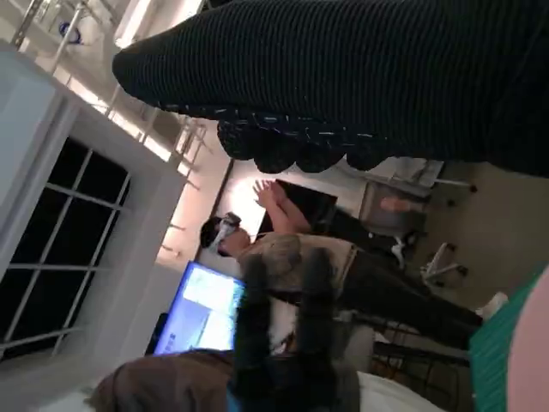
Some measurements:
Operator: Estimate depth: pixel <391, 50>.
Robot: From the viewpoint of this photo, pixel <391, 50> is 6.3 cm away.
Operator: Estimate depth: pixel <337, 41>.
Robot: From the viewpoint of this photo, pixel <337, 41> is 6.7 cm away.
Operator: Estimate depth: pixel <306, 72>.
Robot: From the viewpoint of this photo, pixel <306, 72> is 6.9 cm away.
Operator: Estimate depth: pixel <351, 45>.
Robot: From the viewpoint of this photo, pixel <351, 45> is 6.6 cm away.
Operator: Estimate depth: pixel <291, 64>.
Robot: From the viewpoint of this photo, pixel <291, 64> is 7.0 cm away.
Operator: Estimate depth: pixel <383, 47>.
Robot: From the viewpoint of this photo, pixel <383, 47> is 6.3 cm away.
